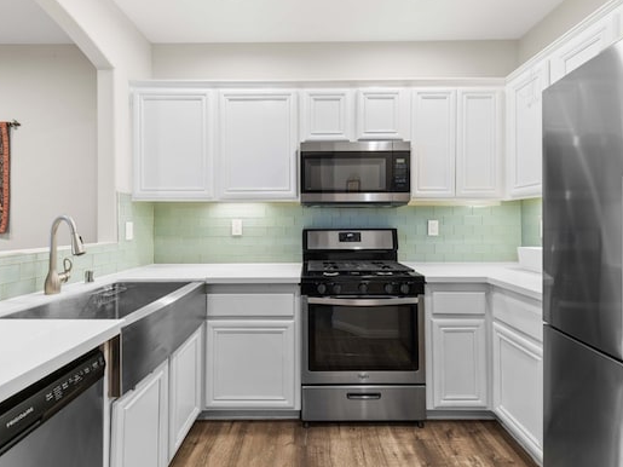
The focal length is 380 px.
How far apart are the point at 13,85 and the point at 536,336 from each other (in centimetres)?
399

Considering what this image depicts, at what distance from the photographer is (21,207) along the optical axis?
301 cm

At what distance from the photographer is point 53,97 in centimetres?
303

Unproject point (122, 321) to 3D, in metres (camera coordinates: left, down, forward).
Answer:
(0.62, 0.29, 1.25)

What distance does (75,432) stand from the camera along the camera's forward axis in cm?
102

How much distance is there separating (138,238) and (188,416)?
1.30 meters

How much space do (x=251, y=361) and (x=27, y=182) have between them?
7.62 ft

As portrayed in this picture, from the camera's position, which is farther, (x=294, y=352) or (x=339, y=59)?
(x=339, y=59)

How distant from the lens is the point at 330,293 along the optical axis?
2276mm

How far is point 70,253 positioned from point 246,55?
1.93 m

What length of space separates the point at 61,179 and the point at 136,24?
4.35 feet

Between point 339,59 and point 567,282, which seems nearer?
point 567,282

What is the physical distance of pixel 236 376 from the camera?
2314 mm

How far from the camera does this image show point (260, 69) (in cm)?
295

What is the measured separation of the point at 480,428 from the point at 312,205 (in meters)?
1.74

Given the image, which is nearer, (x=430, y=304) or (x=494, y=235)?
(x=430, y=304)

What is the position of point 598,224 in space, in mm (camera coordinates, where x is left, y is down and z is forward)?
(-787, -25, 1050)

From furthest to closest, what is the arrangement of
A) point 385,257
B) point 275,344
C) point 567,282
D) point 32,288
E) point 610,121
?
1. point 385,257
2. point 275,344
3. point 32,288
4. point 567,282
5. point 610,121

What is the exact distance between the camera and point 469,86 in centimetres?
264

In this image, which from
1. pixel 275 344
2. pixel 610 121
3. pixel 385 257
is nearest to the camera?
pixel 610 121

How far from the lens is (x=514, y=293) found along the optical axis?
6.59ft

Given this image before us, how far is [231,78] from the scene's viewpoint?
295 cm

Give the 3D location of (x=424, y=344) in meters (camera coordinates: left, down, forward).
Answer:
(-0.68, 0.67, 2.30)
